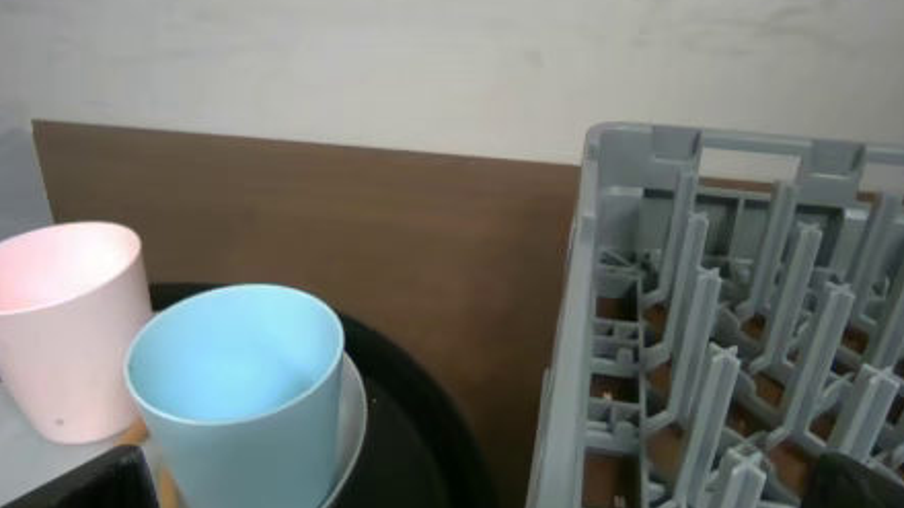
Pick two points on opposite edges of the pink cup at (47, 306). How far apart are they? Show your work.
True size ≈ 10.1 cm
Endpoints: (36, 230), (69, 444)
Size in pixels = √((69 − 36)² + (444 − 230)²) = 217 px
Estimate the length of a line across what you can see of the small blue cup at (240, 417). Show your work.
True size ≈ 6.5 cm
Endpoints: (144, 417), (337, 417)
Size in pixels = 337 − 144 = 193 px
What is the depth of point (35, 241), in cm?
31.2
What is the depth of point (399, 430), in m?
0.320
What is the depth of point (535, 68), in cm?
59.0
